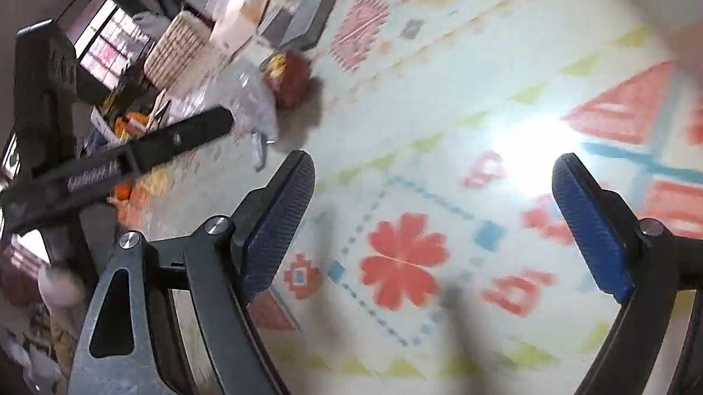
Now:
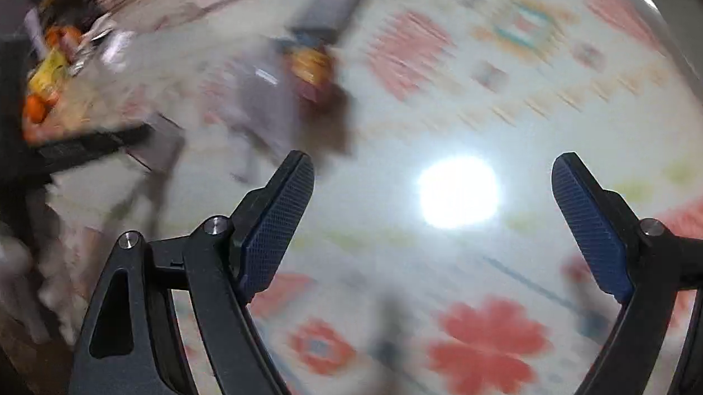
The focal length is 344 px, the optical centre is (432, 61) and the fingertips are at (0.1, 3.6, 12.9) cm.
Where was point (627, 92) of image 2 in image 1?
[529, 1]
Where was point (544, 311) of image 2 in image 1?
[444, 223]
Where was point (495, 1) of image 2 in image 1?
out of view
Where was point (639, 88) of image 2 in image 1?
out of view
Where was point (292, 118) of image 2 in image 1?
[272, 110]
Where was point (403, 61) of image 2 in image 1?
[355, 40]
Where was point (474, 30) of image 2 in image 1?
out of view
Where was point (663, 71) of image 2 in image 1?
out of view
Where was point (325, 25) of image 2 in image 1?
[299, 34]
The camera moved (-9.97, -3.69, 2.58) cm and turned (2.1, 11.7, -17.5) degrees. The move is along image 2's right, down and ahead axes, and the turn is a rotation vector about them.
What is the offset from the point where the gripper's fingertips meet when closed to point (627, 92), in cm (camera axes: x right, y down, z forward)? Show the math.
Match in image 1: (529, 1)
Lens distortion: too large to triangulate
Depth ≈ 19.4 cm
Right of the camera ≈ 12.5 cm
Down from the camera ≈ 2.0 cm
From the fingertips = (right, down, depth) - fingertips = (12.5, 2.0, 19.4) - (0.1, 3.6, 12.9) = (12.4, -1.6, 6.5) cm
If I closed now, would that point be between the fingertips? no
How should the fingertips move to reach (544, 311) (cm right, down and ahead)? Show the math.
Match in image 1: (444, 223)
Lens distortion: too large to triangulate
Depth ≈ 12.0 cm
Right of the camera ≈ 5.1 cm
Down from the camera ≈ 11.4 cm
From the fingertips = (right, down, depth) - fingertips = (5.1, 11.4, 12.0) - (0.1, 3.6, 12.9) = (5.0, 7.8, -0.9) cm
If I closed now, would that point be between the fingertips? no
